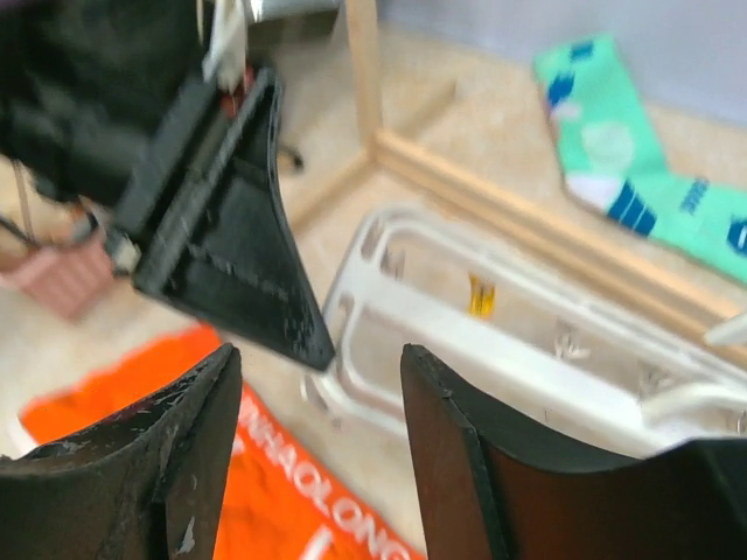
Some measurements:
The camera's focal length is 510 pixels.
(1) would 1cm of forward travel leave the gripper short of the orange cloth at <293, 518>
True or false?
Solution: True
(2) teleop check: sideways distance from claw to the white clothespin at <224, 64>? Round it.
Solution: 4cm to the left
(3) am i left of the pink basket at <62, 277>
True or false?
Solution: False
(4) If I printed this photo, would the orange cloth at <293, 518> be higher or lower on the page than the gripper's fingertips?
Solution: Lower
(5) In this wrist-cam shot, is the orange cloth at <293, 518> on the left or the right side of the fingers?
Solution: Left
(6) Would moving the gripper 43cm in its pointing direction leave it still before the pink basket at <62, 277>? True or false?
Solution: False
